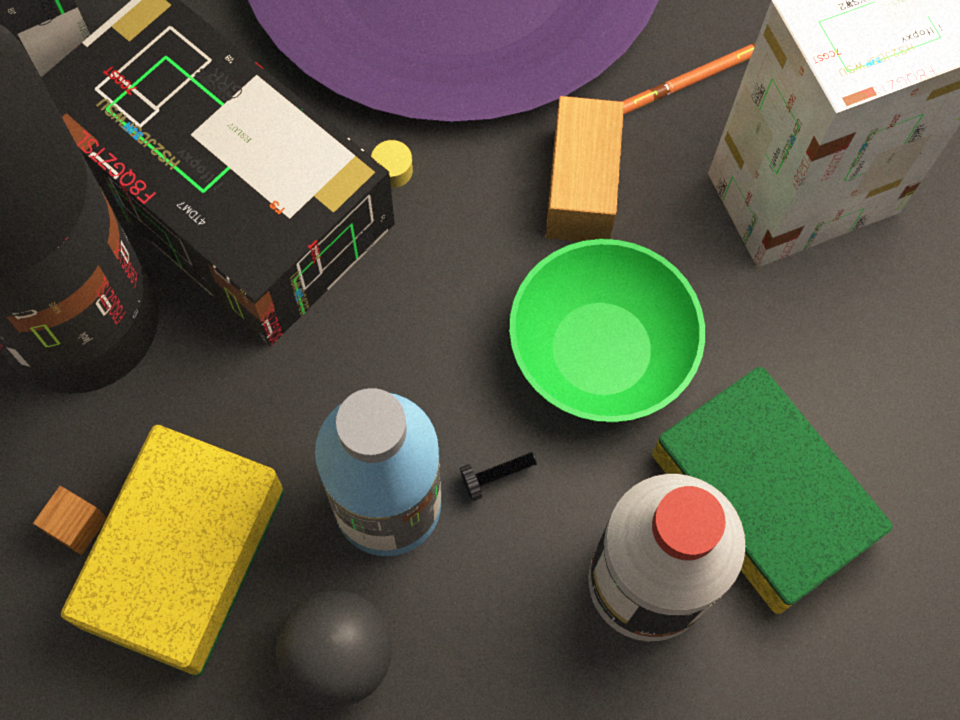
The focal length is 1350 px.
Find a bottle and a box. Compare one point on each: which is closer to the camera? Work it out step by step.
Bottle: at (380, 471), depth ≈ 59.9 cm
Box: at (220, 162), depth ≈ 71.5 cm
Compare the depths: 59.9 < 71.5
Closer to the camera: bottle
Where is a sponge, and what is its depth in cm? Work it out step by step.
Position in the image: (775, 486)
Edge pixels: (705, 403), (835, 571)
Apparent size = √((835 - 705)² + (571 - 403)²) = 212 px
Actual size ≈ 10.7 cm
Distance = focal length × actual size / apparent size = 1350 × 10.7 / 212 = 68.1 cm
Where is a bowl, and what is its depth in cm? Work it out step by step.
Position in the image: (607, 330)
Edge pixels: (510, 330), (704, 330)
Apparent size = 704 - 510 = 194 px
Actual size ≈ 10.3 cm
Distance = focal length × actual size / apparent size = 1350 × 10.3 / 194 = 71.7 cm
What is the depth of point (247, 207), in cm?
70.6
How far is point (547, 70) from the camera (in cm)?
79.6
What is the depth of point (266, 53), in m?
0.814
